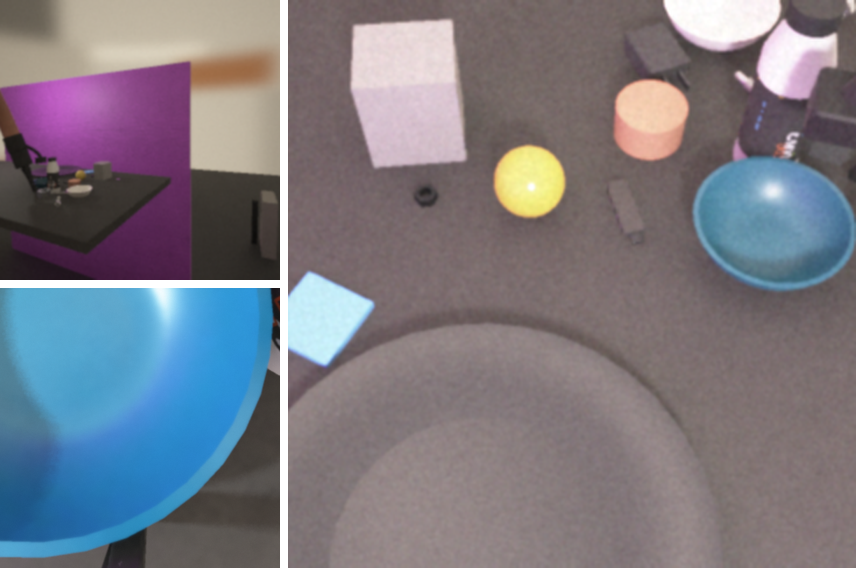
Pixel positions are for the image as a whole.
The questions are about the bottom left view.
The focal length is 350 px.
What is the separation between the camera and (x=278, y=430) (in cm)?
10.4

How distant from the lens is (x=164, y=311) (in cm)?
9.1

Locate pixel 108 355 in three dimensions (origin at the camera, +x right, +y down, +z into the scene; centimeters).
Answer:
(-0.9, -2.0, 9.3)

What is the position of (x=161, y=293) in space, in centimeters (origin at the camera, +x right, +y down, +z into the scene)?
(0.6, -3.6, 9.0)

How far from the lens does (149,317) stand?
9.3 centimetres

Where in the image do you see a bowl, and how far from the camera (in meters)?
[78, 344], 0.092 meters

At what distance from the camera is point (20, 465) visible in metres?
0.087

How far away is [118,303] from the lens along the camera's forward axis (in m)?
0.092

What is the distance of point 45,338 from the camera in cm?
9.1

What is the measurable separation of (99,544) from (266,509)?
0.057 metres

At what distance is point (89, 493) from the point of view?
8.2cm

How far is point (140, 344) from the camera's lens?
0.093 meters
